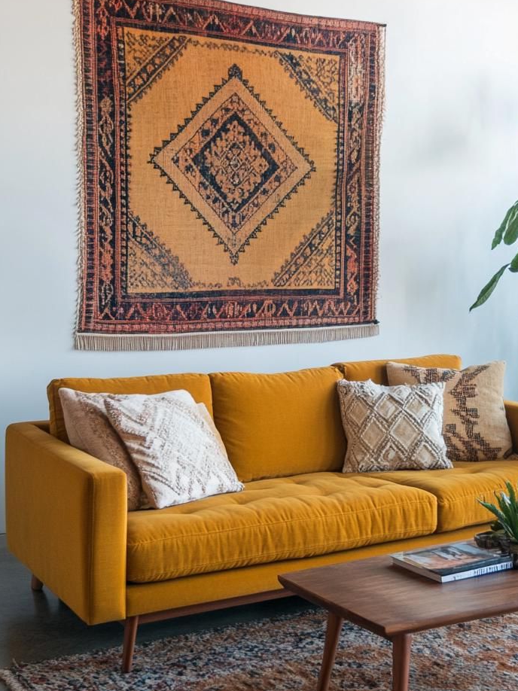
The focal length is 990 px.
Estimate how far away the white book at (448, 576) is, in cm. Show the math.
Opposite edges: (396, 567), (513, 567)
True span ≈ 30.6 cm
Span in pixels = 513 - 396 = 117 px
Depth = focal length × true span / span in pixels = 990 × 30.6 / 117 = 258.9 cm
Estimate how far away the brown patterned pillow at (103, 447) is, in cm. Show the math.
Opposite edges: (75, 390), (128, 510)
True span ≈ 42.2 cm
Span in pixels = √((128 - 75)² + (510 - 390)²) = 131 px
Depth = focal length × true span / span in pixels = 990 × 42.2 / 131 = 318.9 cm
